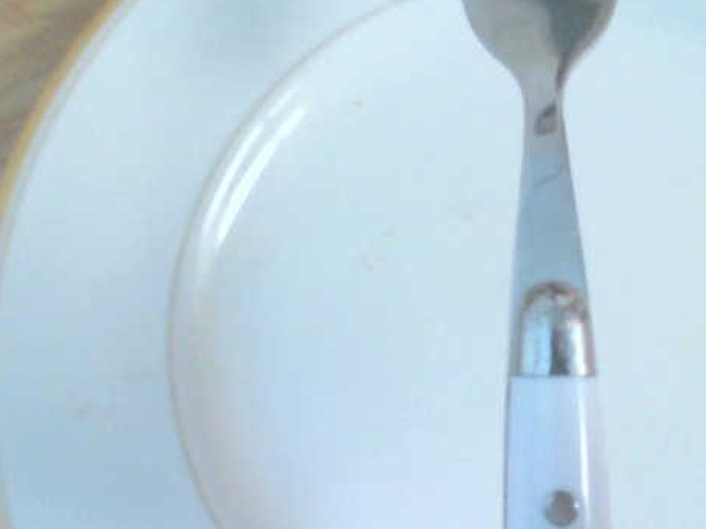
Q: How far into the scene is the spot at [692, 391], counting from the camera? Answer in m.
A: approximately 0.214 metres
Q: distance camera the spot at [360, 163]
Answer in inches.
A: approximately 9.0 inches
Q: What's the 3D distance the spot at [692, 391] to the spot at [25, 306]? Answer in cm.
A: approximately 15.3 centimetres
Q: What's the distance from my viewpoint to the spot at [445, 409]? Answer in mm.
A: approximately 218 millimetres
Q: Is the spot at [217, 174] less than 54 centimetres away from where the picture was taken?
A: yes
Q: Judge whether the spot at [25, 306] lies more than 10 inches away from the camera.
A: no
